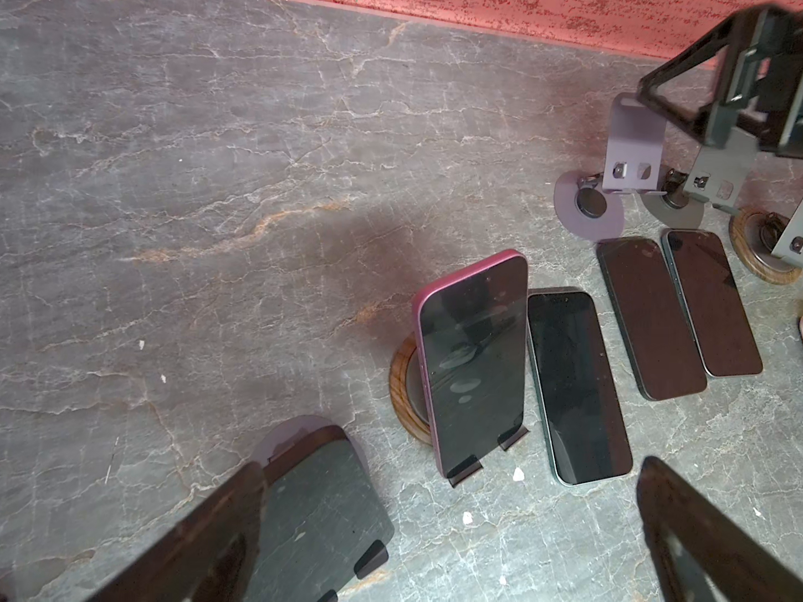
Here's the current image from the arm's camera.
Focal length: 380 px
To place the dark phone located at column 650, row 314 at the round wood-rimmed phone stand located at column 406, row 379, the robot would have to move it horizontally to the left in the image.
toward the dark phone located at column 650, row 314, the camera-relative depth direction for the pink-edged phone located at column 469, row 312: farther
If the robot picked up the pink-edged phone located at column 469, row 312, it would carry it to the dark phone located at column 650, row 314 by moving it to the right in the frame.
the depth move for the round wood-rimmed phone stand located at column 406, row 379 to reach the pink-edged phone located at column 469, row 312, relative to the camera, is closer
